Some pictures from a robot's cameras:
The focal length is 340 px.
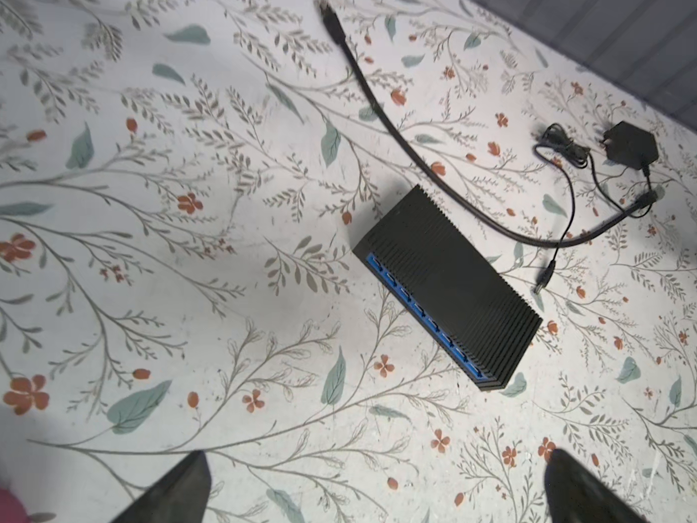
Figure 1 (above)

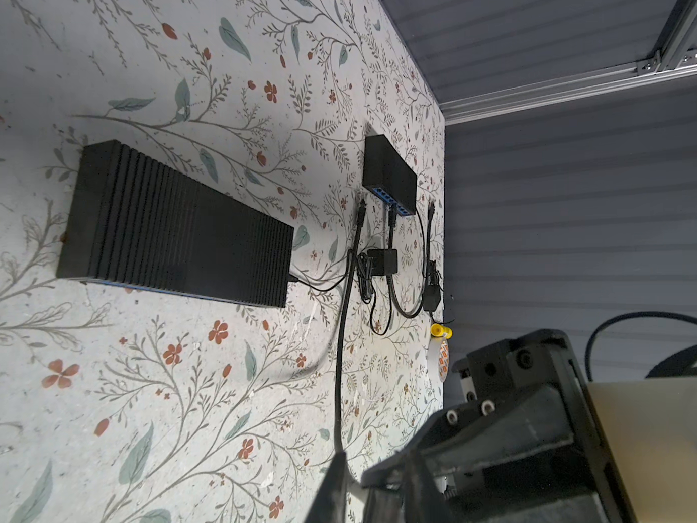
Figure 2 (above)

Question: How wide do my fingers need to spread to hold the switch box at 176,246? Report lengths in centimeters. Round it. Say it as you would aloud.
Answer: seven centimetres

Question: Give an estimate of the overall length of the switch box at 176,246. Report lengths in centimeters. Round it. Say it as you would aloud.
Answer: fourteen centimetres

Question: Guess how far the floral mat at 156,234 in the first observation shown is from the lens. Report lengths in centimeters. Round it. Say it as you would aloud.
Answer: twenty-one centimetres

